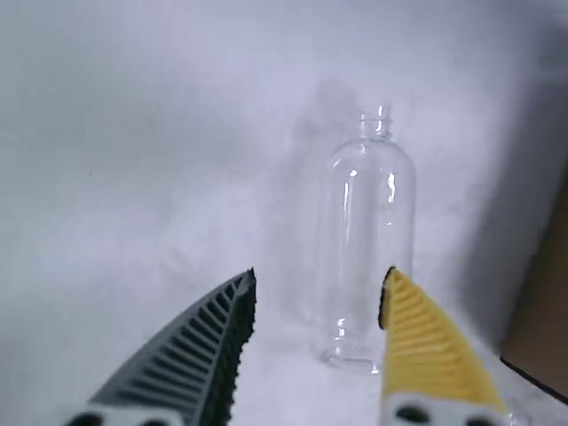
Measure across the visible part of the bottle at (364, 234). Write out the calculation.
Physical size: about 12.5 cm
Endpoints: (355, 371), (373, 119)
Apparent size = sqrt((373 - 355)^2 + (371 - 119)^2) = 253 px
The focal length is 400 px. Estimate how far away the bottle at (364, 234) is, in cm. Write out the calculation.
Distance from the camera = focal length * physical size / apparent size = 400 * 12.5 / 253 = 19.8 cm
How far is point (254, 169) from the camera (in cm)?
19.2
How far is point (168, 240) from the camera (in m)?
0.188
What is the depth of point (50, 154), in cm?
18.2
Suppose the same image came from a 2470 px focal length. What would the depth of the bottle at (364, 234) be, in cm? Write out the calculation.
Distance from the camera = focal length * physical size / apparent size = 2470 * 12.5 / 253 = 122.0 cm
